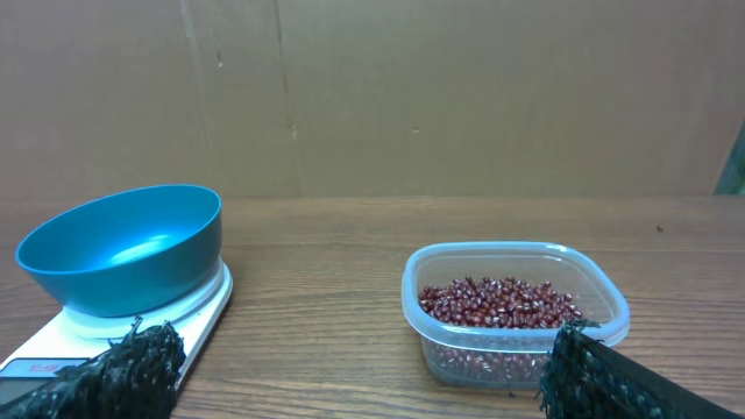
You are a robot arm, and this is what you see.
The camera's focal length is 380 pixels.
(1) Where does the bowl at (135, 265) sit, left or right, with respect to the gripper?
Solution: Left.
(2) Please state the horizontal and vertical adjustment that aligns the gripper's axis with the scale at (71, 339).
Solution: Left: 26.1 centimeters; down: 16.9 centimeters.
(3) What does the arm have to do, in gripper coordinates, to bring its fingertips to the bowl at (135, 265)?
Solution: Left: 18.3 centimeters; down: 9.2 centimeters; forward: 17.4 centimeters.
